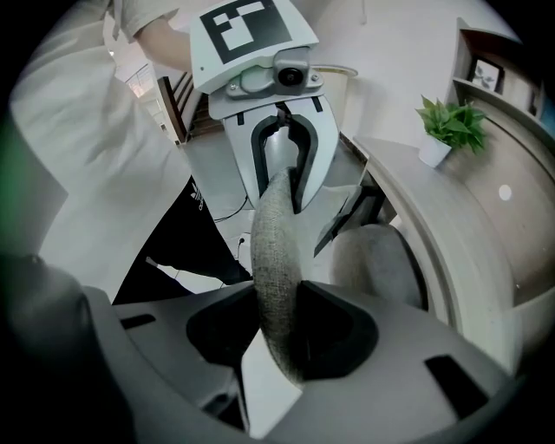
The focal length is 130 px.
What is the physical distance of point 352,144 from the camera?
115.9 cm

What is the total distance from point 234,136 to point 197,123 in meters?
3.131

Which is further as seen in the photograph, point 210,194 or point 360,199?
point 210,194

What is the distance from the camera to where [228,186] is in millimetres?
1197

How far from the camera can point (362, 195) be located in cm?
36.9

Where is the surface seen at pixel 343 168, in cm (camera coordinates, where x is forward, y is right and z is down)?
(102.0, 53.4, -42.7)

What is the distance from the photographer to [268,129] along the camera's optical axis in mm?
106

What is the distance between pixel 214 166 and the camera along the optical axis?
1381 millimetres

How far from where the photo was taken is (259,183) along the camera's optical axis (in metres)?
0.111

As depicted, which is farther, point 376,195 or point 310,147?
point 376,195

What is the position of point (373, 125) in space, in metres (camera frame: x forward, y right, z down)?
(0.779, 0.729, -0.741)

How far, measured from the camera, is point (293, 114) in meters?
0.094

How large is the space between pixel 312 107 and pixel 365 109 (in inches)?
51.51

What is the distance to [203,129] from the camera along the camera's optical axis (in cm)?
193.4

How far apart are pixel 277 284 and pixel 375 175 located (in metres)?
0.444

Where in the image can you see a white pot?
(432,153)

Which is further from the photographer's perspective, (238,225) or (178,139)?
(178,139)

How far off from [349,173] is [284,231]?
109.7cm
